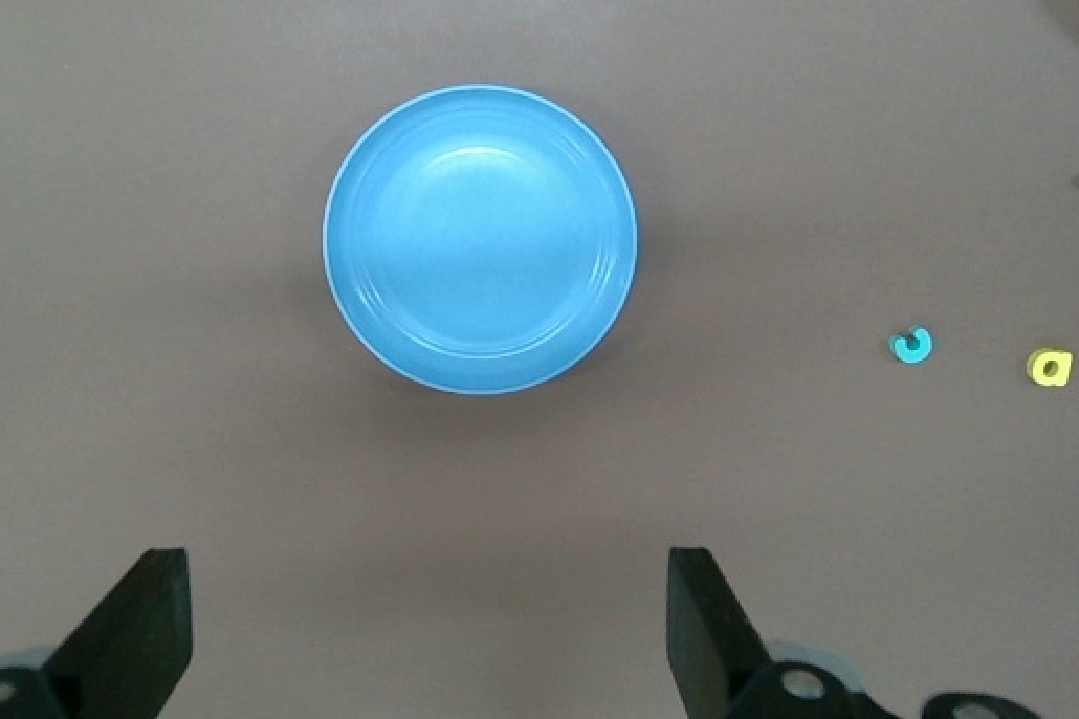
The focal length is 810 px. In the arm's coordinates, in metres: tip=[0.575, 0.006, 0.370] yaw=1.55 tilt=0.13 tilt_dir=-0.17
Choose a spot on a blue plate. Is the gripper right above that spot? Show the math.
Blue plate: at (480, 240)
Going straight down, the gripper lands at: (476, 232)
Offset right in the picture ≈ 0.003 m
Offset up in the picture ≈ -0.005 m
Picture right, in the arm's axes = (cos(yaw), sin(yaw)) = (cos(1.55), sin(1.55)) = (0.021, 1.000)
Picture up, in the arm's axes = (-sin(yaw), cos(yaw)) = (-1.000, 0.021)
Move = offset right × picture right + offset up × picture up = 0.003 × (0.021, 1.000) + (-0.005) × (-1.000, 0.021) = (0.005, 0.003) m
New position = tip + move = (0.575, 0.006) + (0.005, 0.003) = (0.580, 0.009) m
Distance to move = √(0.005² + 0.003²) = 0.006 m
Lined up (within 0.02 m)? 0.006 < 0.02, so yes
